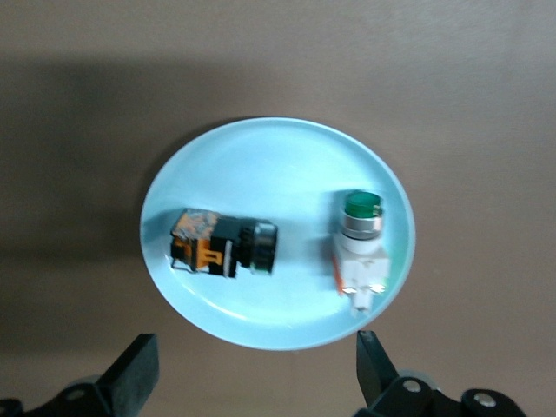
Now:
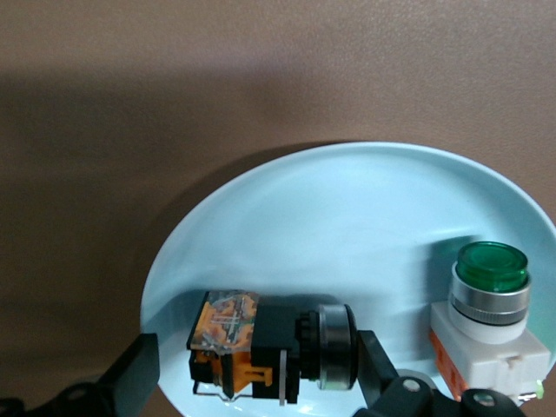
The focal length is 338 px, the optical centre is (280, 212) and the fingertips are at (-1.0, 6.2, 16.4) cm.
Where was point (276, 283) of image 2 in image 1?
[232, 210]
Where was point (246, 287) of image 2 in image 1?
[212, 209]
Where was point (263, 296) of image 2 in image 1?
[223, 215]
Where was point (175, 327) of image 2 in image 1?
[162, 232]
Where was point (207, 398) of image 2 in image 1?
[178, 271]
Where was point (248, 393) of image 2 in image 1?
[206, 270]
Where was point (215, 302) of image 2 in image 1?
[190, 214]
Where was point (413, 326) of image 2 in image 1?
[319, 247]
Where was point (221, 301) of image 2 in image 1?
[195, 215]
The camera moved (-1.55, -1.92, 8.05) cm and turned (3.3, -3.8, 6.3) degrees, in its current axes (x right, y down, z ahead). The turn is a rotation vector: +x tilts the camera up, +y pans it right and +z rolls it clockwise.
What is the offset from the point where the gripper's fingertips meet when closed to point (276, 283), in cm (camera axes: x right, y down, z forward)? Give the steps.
Same point in image 1: (232, 210)
Lens distortion: small
Corrected for the turn = (232, 210) rotated by (-3.3, 3.8, -6.3) degrees = (256, 233)
Shift in y = 233 - 283 = -50 px
Pixels from centre = 233 - 212 = 21 px
Depth = (focal length * move down - pixels from centre * move ahead) / shift = (338 * (-1.92) - 21 * 8.05) / (-50) = (-648.96 - 169.05) / (-50) = -818.01 / (-50) = 16.4 cm
Right of the camera = (x - centre x) * depth / focal length = (276 - 280) * 16.4 / 338 = -0.2 cm
Down from the camera = (y - centre y) * depth / focal length = (283 - 212) * 16.4 / 338 = 3.4 cm
Offset = (right, down, depth) - fingertips = (-0.2, 3.4, 16.4) - (-1.0, 6.2, 16.4) = (0.8, -2.8, 0.0) cm
Would the fingertips close on that exact spot? no
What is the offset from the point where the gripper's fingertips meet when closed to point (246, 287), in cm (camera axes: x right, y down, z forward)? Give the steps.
Same point in image 1: (212, 209)
Lens distortion: small
Corrected for the turn = (212, 209) rotated by (-3.3, 3.8, -6.3) degrees = (236, 235)
Shift in y = 235 - 287 = -52 px
Pixels from centre = 235 - 212 = 23 px
Depth = (focal length * move down - pixels from centre * move ahead) / shift = (338 * (-1.92) - 23 * 8.05) / (-52) = (-648.96 - 185.15) / (-52) = -834.11 / (-52) = 16.0 cm
Right of the camera = (x - centre x) * depth / focal length = (246 - 280) * 16.0 / 338 = -1.6 cm
Down from the camera = (y - centre y) * depth / focal length = (287 - 212) * 16.0 / 338 = 3.6 cm
Offset = (right, down, depth) - fingertips = (-1.6, 3.6, 16.0) - (-1.0, 6.2, 16.4) = (-0.6, -2.6, -0.4) cm
Would the fingertips close on that exact spot? no
